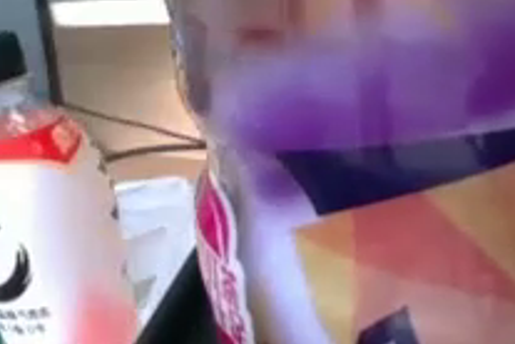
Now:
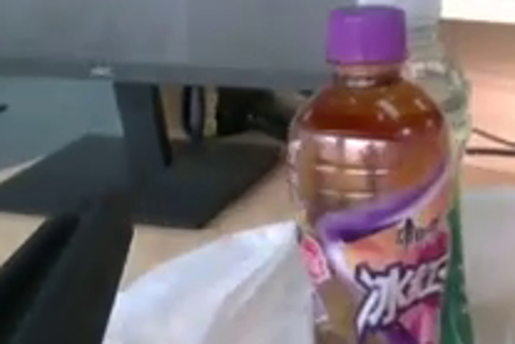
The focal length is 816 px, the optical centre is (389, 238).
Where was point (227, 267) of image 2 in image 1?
out of view
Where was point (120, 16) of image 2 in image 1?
out of view
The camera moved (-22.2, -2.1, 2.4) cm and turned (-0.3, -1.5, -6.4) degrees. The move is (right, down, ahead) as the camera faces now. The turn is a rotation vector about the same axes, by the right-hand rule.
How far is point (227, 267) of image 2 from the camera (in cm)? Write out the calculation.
Match in image 1: out of view, so can't triangulate
Depth: about 40.9 cm
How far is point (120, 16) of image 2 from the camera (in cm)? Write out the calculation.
Match in image 1: out of view, so can't triangulate
Depth: about 68.5 cm
